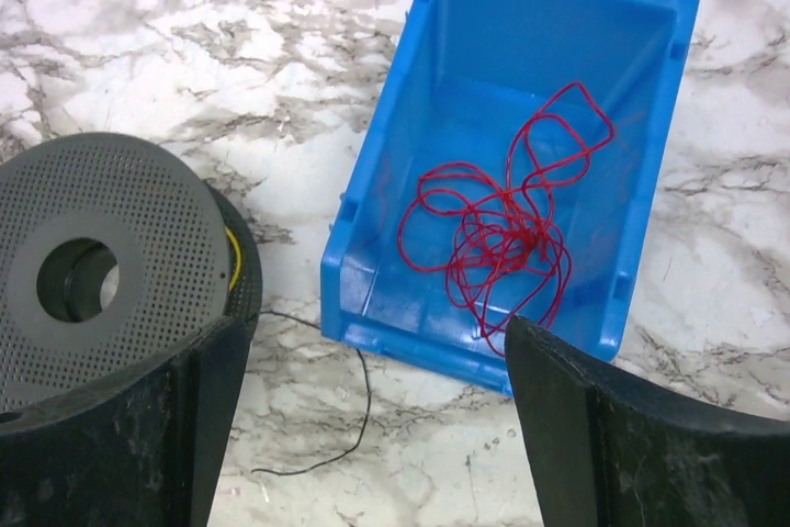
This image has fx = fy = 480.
1. In this photo, with respect to the blue bin @ <488, 54>, does the black perforated spool @ <94, 202> appear left or right?
left
2. vertically in the picture, does the black perforated spool @ <94, 202> go down or up to reach the blue bin @ <488, 54>?
up
